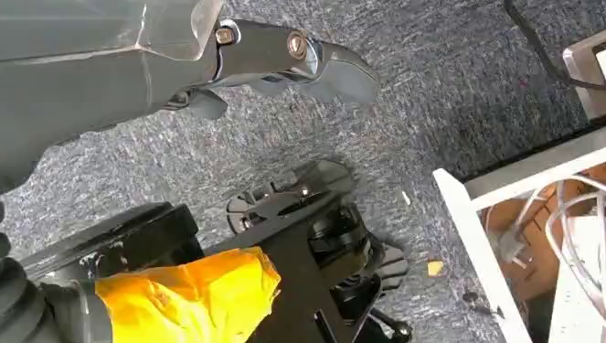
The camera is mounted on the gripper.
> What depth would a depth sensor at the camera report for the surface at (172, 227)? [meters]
0.173 m
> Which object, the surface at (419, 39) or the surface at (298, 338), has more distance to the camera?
the surface at (419, 39)
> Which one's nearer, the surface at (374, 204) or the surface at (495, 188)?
the surface at (495, 188)
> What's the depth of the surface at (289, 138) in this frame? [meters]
0.640 m
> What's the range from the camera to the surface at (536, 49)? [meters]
0.552 m
